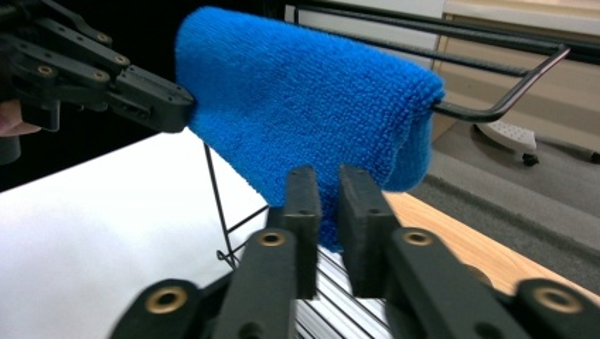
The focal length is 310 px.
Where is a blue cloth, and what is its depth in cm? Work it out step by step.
Location: (316, 102)
Endpoints: (265, 198), (327, 34)
Span in pixels = √((327 - 265)² + (198 - 34)²) = 175 px
Real span ≈ 8.3 cm
Depth = focal length · real span / span in pixels = 310 · 8.3 / 175 = 14.7 cm
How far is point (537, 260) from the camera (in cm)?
107.4
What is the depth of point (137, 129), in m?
1.514
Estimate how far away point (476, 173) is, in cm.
145.8
